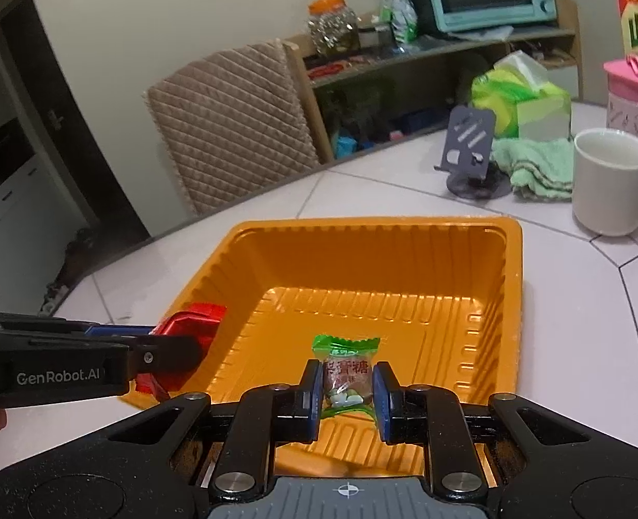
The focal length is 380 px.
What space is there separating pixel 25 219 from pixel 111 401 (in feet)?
8.469

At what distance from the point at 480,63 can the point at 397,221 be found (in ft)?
3.326

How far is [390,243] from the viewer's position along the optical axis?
12.65 inches

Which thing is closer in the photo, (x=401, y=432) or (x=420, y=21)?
(x=401, y=432)

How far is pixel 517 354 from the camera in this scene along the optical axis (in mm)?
187

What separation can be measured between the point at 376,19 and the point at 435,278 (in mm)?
1165

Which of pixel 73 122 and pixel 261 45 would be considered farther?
pixel 73 122

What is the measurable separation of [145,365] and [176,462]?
9.9 centimetres

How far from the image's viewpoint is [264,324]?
0.367 m

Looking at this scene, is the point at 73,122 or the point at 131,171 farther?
the point at 73,122

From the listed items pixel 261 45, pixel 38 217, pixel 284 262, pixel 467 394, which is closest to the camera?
pixel 467 394

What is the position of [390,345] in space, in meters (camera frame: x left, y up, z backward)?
(-0.057, -0.069, -0.302)

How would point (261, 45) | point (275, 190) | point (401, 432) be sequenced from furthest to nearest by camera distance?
1. point (261, 45)
2. point (275, 190)
3. point (401, 432)

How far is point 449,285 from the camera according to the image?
12.33 inches

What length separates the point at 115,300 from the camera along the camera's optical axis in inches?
19.84

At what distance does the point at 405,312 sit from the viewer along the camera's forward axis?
32.1 cm

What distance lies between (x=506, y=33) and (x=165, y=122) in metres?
1.032

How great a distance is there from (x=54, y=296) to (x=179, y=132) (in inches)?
72.92

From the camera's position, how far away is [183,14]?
1038mm

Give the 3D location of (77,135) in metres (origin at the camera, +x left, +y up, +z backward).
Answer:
(1.896, 0.978, -2.477)

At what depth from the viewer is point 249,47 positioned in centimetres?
97.2

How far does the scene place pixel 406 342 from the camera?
29.9 cm

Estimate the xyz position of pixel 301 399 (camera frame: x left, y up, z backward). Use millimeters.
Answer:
(5, -37, -97)
